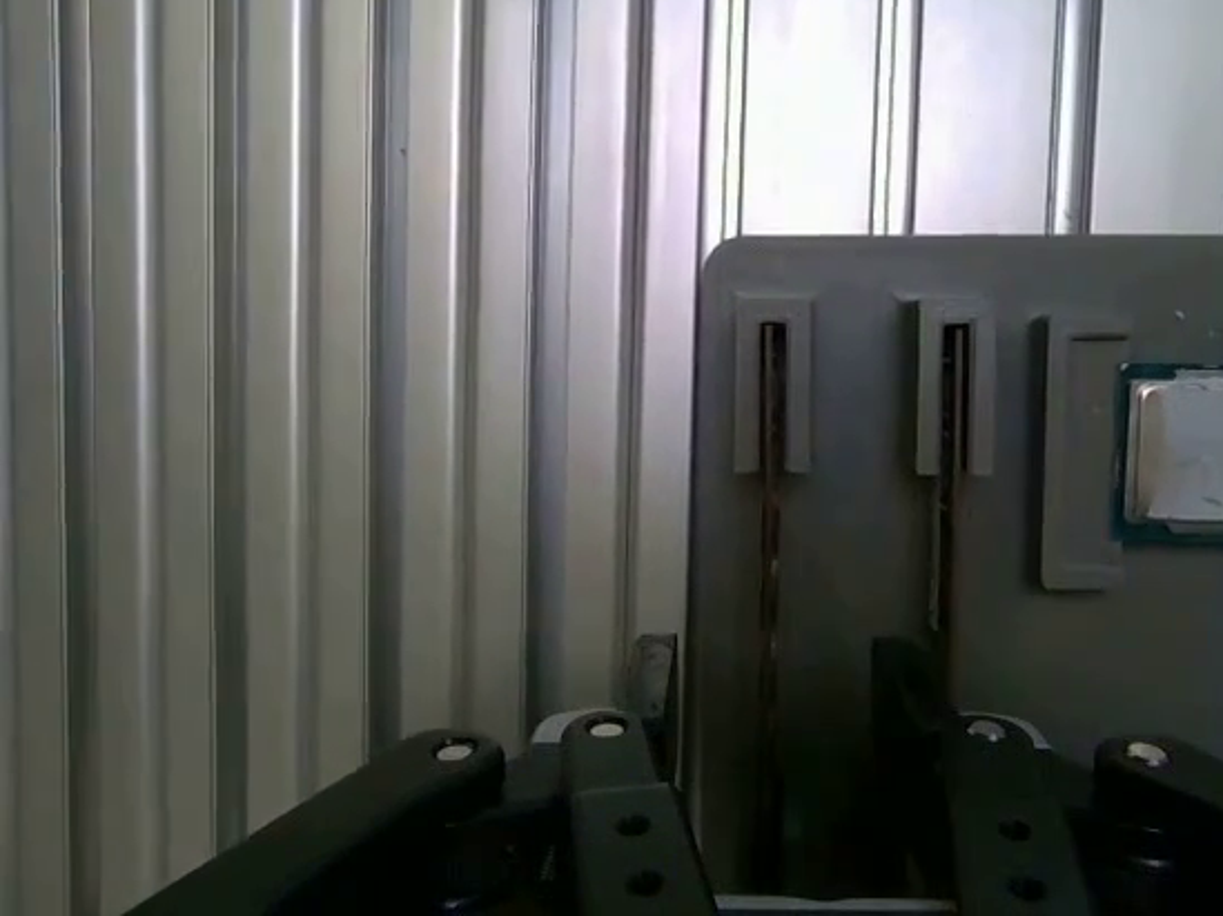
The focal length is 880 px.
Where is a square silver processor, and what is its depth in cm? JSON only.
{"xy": [1210, 431], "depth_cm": 17.8}
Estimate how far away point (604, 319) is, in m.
0.205
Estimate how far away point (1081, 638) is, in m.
0.194
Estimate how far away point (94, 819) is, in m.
0.224
